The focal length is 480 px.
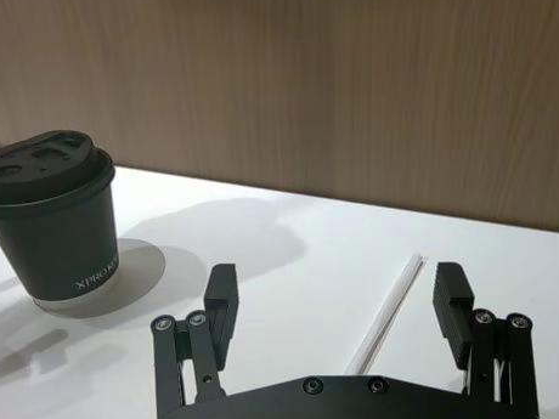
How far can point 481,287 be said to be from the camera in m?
0.353

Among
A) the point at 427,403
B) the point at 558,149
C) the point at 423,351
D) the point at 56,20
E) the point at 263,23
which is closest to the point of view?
the point at 427,403

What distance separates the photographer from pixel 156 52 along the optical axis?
477mm

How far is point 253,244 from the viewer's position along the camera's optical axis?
418mm

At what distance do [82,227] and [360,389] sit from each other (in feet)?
0.852

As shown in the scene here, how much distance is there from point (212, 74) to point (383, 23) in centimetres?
17.6

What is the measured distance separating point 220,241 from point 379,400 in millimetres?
323

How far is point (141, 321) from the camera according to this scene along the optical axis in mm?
343

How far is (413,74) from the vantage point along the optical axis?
385 mm

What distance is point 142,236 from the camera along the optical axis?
0.438 meters

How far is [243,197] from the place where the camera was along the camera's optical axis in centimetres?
49.4

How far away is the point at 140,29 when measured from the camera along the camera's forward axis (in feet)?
1.542

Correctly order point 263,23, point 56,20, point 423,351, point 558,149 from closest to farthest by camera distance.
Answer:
1. point 423,351
2. point 558,149
3. point 263,23
4. point 56,20

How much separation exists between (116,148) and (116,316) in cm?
27.1

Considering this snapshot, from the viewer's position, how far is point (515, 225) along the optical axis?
1.372 ft

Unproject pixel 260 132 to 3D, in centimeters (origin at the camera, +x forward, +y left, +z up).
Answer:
(47.7, 1.8, 7.7)

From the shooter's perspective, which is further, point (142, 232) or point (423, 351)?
point (142, 232)

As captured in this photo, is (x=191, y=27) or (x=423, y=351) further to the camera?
(x=191, y=27)

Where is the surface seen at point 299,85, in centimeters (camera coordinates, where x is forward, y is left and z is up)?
(43.6, -1.9, 11.4)

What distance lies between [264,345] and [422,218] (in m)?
0.204

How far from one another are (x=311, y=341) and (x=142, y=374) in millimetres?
106

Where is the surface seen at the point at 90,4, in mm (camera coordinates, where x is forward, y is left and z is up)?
(477, 190, 207)

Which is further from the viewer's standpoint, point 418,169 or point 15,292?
point 418,169
